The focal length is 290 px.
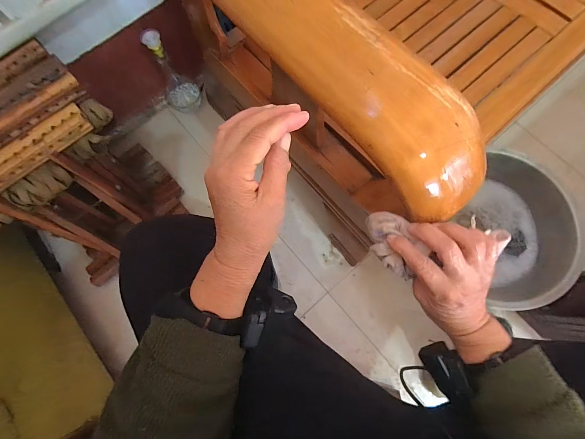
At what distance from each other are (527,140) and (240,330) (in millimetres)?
1126

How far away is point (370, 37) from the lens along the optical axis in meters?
0.311

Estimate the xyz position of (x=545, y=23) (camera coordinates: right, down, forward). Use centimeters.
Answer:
(53.1, -41.2, 60.9)

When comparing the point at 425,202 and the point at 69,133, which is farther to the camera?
the point at 69,133

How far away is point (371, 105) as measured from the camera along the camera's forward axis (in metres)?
0.293

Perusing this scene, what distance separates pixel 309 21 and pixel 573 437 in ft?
1.558

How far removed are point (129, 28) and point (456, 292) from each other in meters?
0.948

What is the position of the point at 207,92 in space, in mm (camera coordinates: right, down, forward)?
(-269, -402, 920)

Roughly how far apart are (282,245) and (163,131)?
603 mm

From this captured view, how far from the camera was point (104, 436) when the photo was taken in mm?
248

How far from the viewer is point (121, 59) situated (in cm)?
81.0

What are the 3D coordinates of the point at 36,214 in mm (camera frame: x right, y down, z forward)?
(-553, -10, 627)

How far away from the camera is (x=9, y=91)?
0.577 metres

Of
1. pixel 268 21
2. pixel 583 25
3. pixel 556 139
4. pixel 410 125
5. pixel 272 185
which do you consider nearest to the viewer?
pixel 272 185

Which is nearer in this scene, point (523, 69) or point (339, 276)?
point (523, 69)

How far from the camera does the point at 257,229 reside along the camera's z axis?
23.3cm

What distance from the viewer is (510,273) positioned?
792mm

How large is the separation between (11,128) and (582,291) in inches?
49.68

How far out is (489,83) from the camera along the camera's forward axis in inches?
22.53

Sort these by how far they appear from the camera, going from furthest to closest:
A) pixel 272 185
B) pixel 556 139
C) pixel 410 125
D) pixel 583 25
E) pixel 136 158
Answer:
pixel 556 139 → pixel 136 158 → pixel 583 25 → pixel 410 125 → pixel 272 185

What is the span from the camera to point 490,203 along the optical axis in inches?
33.73

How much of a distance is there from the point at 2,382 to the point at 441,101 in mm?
774
